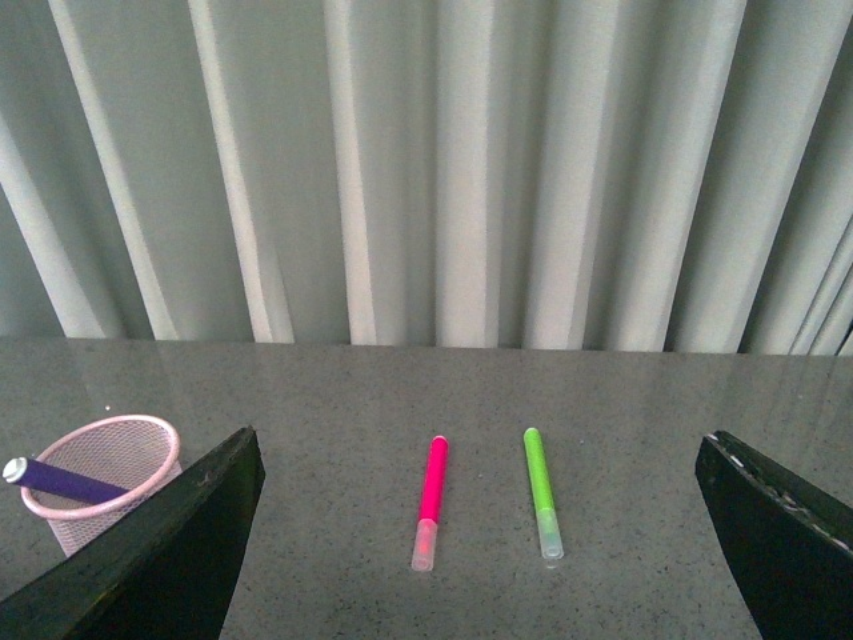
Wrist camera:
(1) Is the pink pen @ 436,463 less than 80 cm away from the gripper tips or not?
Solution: yes
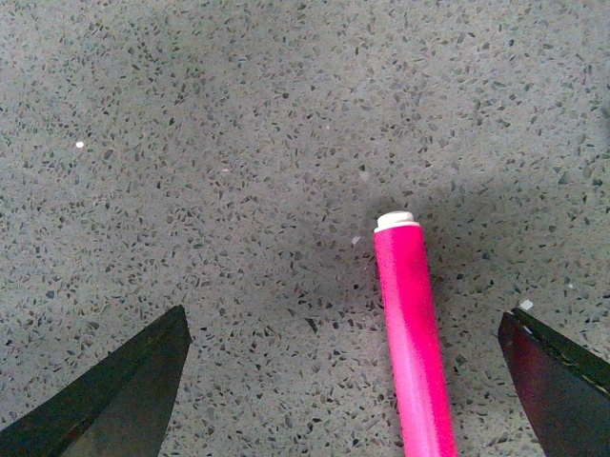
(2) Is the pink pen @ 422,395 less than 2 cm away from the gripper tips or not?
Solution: no
